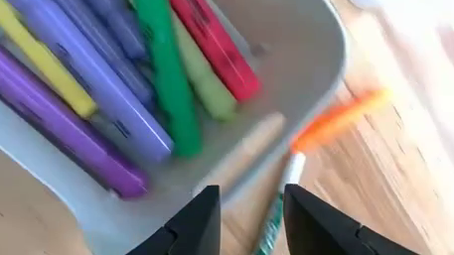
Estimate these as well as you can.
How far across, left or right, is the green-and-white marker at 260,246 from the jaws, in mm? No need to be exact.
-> right: 14 mm
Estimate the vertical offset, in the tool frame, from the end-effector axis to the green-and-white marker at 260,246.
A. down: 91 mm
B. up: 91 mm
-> A. down: 91 mm
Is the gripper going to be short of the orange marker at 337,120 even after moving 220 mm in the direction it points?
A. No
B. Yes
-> A. No
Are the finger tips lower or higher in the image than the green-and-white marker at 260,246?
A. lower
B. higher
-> B. higher
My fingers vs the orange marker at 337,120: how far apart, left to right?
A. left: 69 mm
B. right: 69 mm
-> B. right: 69 mm
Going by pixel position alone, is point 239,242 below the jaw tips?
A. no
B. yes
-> B. yes
